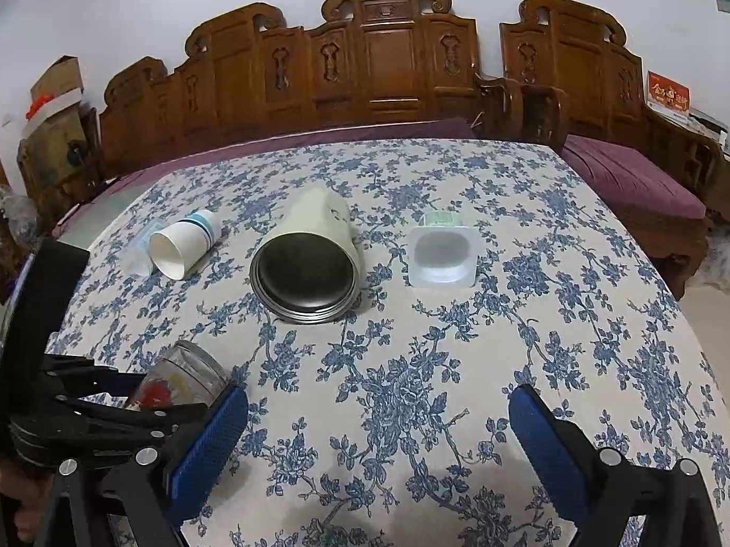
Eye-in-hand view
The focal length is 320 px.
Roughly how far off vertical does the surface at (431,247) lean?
Around 7 degrees
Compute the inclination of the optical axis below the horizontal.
Around 40 degrees
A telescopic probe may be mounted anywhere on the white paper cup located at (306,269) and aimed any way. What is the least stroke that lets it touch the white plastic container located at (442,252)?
Around 1.7 in
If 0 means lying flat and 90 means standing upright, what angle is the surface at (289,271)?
Around 69 degrees
